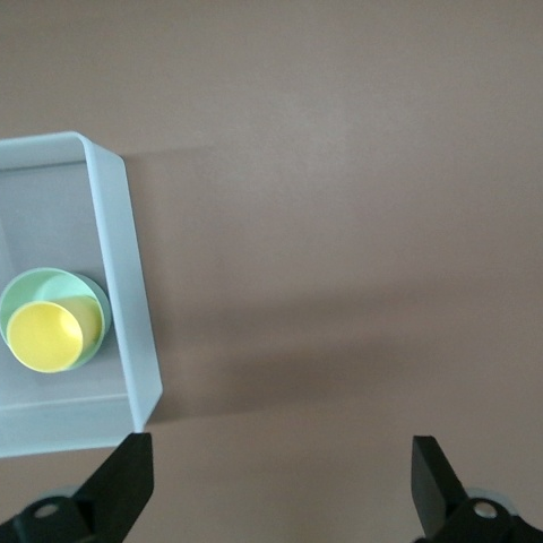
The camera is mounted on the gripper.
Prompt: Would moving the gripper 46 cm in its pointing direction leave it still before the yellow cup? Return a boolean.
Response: False

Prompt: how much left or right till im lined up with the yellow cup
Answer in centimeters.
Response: 27.1 cm left

